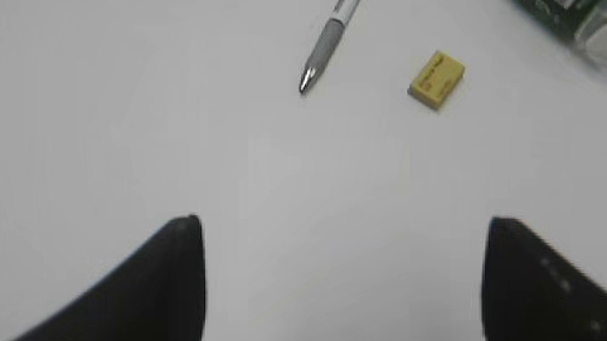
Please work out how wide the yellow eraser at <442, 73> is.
2.1 centimetres.
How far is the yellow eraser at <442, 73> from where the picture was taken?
37.6 centimetres.
